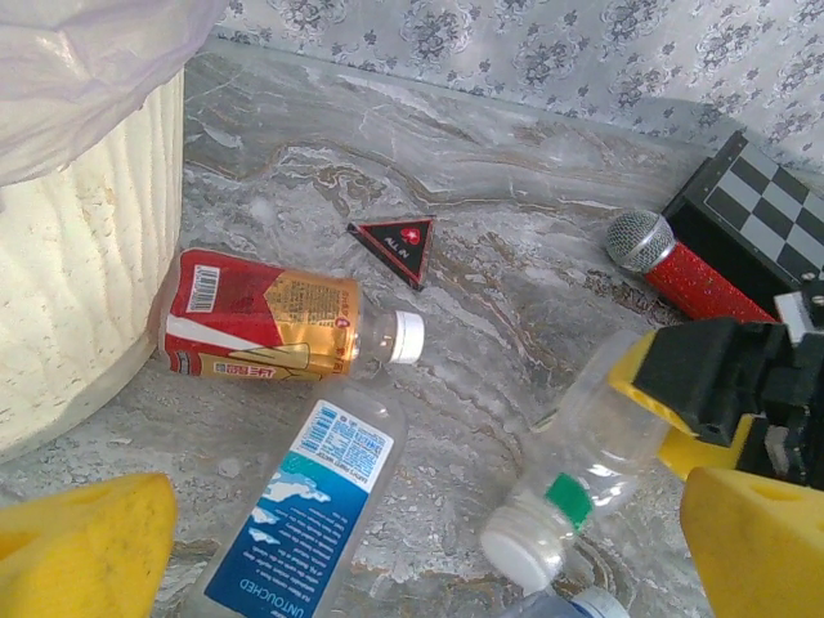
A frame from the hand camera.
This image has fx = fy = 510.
Tell me the width of the small green label in the real world. Answer in a sentence.
Answer: The estimated width of the small green label is 2.4 centimetres.
The red-label bottle at pixel (x=264, y=331) or the red-and-black triangle, which one's closer? Answer in a sentence.
Answer: Of the red-and-black triangle and the red-label bottle at pixel (x=264, y=331), the camera is closer to the red-label bottle.
Is the blue-label bottle at pixel (x=307, y=507) nearer to the camera than the small green label, or the other way round? Answer in a sentence.
Answer: Out of the small green label and the blue-label bottle at pixel (x=307, y=507), closest to the camera is the blue-label bottle.
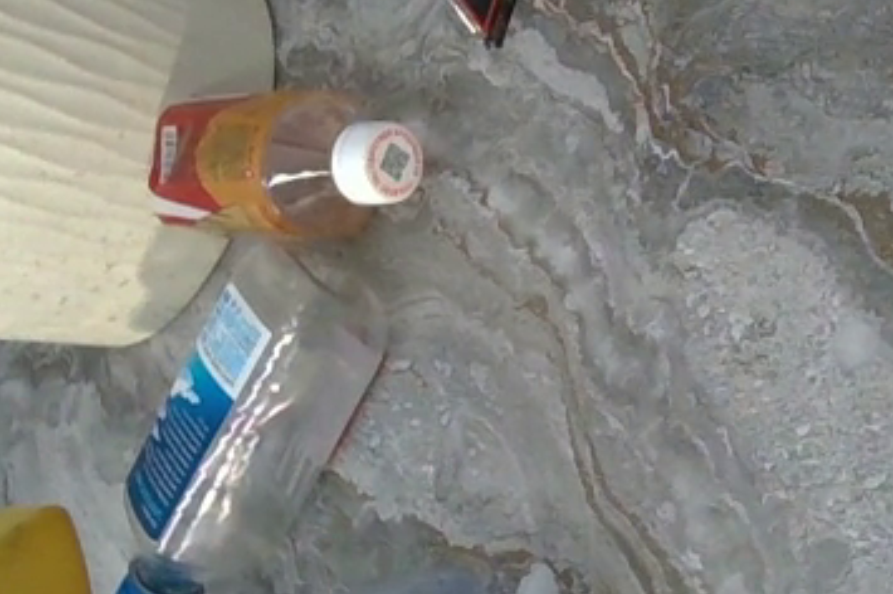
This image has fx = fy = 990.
Tell me the width of the red-labelled bottle in the real world. Answer in a sentence.
Answer: The estimated width of the red-labelled bottle is 5.5 centimetres.
